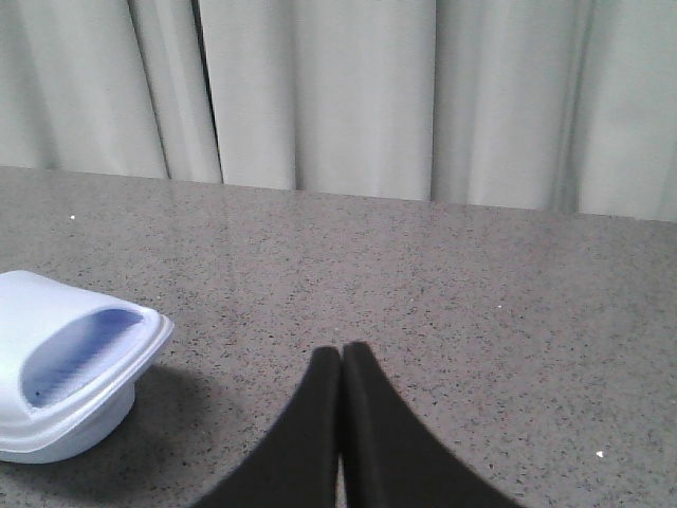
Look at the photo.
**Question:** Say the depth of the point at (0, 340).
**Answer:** 254 millimeters

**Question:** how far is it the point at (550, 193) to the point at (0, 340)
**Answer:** 547 millimeters

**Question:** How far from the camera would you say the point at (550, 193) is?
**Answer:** 603 millimeters

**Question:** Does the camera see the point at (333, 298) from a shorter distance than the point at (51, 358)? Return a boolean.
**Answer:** false

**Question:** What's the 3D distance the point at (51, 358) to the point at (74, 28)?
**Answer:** 500 millimeters

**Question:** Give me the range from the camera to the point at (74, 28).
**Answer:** 612 millimeters

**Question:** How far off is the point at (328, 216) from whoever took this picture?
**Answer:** 588 millimeters

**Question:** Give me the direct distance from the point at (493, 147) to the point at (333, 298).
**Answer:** 270 millimeters

